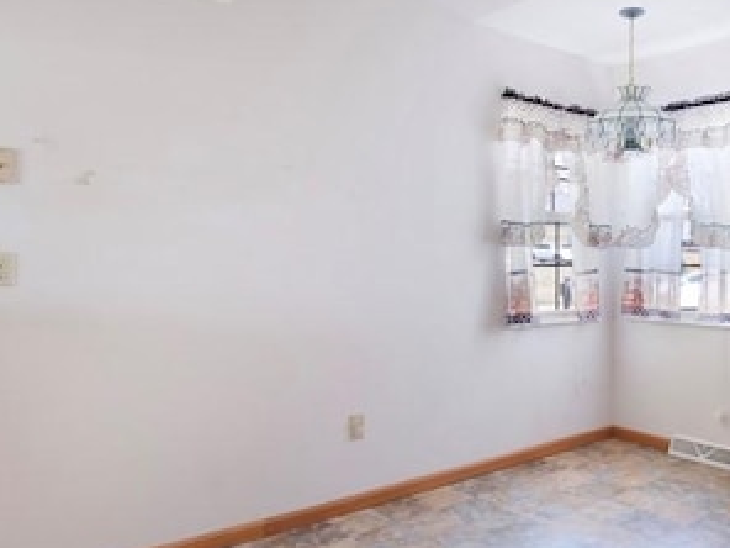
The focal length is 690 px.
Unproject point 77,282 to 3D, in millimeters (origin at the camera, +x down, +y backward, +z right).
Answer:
(26, -2677, -954)

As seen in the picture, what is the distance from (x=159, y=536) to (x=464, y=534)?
118cm

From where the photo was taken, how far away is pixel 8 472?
2.60m

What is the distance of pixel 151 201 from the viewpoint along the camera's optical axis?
2.78 m

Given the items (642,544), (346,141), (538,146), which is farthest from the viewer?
(538,146)

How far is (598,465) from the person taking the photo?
372 cm

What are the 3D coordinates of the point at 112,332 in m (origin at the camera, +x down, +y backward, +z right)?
(0.20, -2.73, -0.86)

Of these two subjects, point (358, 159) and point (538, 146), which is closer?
point (358, 159)

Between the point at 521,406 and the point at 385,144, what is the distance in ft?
5.42

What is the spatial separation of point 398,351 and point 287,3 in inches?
63.9

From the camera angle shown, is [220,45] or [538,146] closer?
[220,45]

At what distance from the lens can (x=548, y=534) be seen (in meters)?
2.86

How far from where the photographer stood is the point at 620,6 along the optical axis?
10.7 feet

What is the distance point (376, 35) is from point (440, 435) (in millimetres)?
1975

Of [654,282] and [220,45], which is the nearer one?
[220,45]

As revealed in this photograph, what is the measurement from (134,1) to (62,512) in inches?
71.9

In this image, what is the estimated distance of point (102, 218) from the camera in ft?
8.88

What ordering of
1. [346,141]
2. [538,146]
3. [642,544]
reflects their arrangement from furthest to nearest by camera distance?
[538,146], [346,141], [642,544]

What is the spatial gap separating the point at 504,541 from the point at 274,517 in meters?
0.96

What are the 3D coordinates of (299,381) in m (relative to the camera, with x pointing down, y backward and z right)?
(0.46, -3.09, -0.24)

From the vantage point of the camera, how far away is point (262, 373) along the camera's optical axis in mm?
3009

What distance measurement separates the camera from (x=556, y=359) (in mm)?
3971

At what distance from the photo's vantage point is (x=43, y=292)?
2629mm
